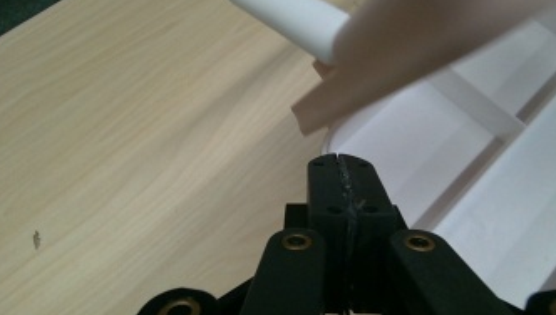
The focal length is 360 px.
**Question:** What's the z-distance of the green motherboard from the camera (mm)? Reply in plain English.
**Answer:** I can't find the green motherboard in this picture.

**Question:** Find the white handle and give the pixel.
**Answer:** (287, 5)

